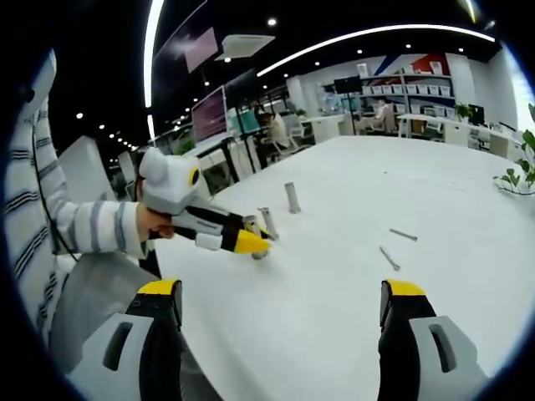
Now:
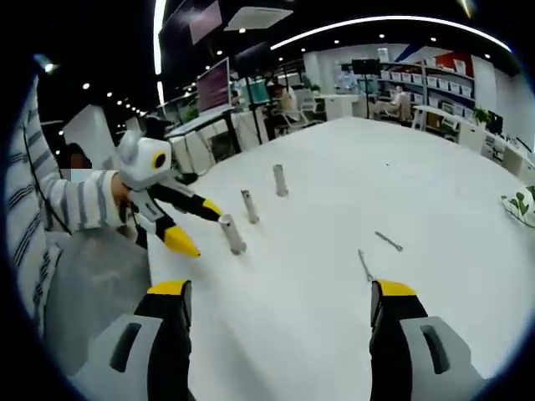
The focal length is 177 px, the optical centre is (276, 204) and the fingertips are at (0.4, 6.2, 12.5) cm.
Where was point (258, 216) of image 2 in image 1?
[277, 233]
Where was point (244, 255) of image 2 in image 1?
[268, 266]
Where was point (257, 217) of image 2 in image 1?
[276, 234]
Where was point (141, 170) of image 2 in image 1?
[177, 190]
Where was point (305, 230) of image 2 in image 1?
[326, 238]
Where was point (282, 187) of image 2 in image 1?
[294, 204]
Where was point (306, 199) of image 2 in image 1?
[320, 211]
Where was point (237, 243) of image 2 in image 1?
[261, 257]
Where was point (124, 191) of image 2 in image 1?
[153, 218]
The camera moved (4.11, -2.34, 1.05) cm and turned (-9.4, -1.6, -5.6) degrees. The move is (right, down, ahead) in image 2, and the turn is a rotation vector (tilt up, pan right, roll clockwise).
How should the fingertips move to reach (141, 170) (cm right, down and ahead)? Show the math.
Same point in image 1: (177, 190)
Lens distortion: too large to triangulate
Estimated depth: about 18.1 cm
Right of the camera: about -17.8 cm
Down from the camera: about -4.4 cm
From the fingertips = (right, down, depth) - fingertips = (-17.8, -4.4, 18.1) - (0.4, 6.2, 12.5) = (-18.2, -10.6, 5.6) cm
Would the fingertips close on that exact spot? no
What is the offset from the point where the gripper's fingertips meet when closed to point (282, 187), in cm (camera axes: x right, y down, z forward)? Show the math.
Same point in image 1: (294, 204)
Lens distortion: small
With the camera's turn undone = (294, 204) rotated by (9.4, 1.6, 5.6) degrees = (301, 177)
Shift in x = 301 - 282 = 19 px
Pixels from centre = 301 - 276 = 25 px
Depth = (focal length * move right - pixels from centre * move ahead) / shift = (177 * 4.11 - 25 * 1.05) / 19 = (727.47 - 26.25) / 19 = 701.22 / 19 = 36.9 cm
Right of the camera = (x - centre x) * depth / focal length = (282 - 276) * 36.9 / 177 = 1.3 cm
Down from the camera = (y - centre y) * depth / focal length = (187 - 204) * 36.9 / 177 = -3.5 cm
From the fingertips = (right, down, depth) - fingertips = (1.3, -3.5, 36.9) - (0.4, 6.2, 12.5) = (0.9, -9.7, 24.4) cm
Would the fingertips close on that exact spot? no
